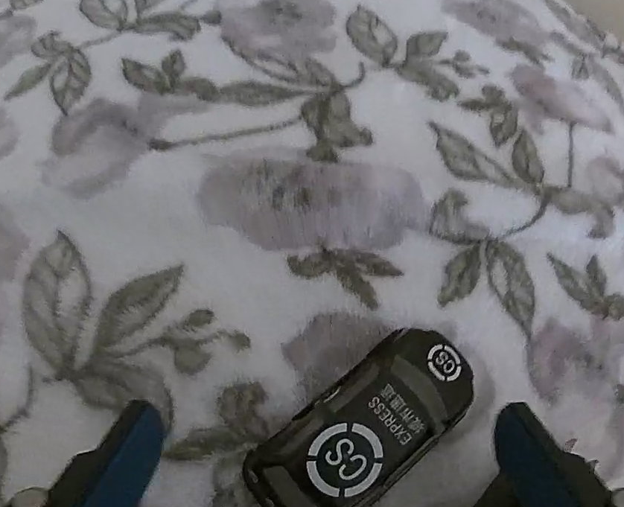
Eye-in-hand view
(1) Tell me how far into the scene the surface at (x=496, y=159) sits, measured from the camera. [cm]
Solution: Relative to the camera, the surface at (x=496, y=159) sits at a depth of 18.4 centimetres.
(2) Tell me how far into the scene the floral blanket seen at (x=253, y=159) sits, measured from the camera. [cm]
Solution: Relative to the camera, the floral blanket seen at (x=253, y=159) sits at a depth of 15.4 centimetres.
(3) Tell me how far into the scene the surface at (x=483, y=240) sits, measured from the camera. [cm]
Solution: Relative to the camera, the surface at (x=483, y=240) sits at a depth of 16.3 centimetres.
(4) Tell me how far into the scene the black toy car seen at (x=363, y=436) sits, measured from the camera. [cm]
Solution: Relative to the camera, the black toy car seen at (x=363, y=436) sits at a depth of 10.3 centimetres.
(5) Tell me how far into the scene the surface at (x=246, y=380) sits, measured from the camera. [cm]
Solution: Relative to the camera, the surface at (x=246, y=380) sits at a depth of 13.0 centimetres.
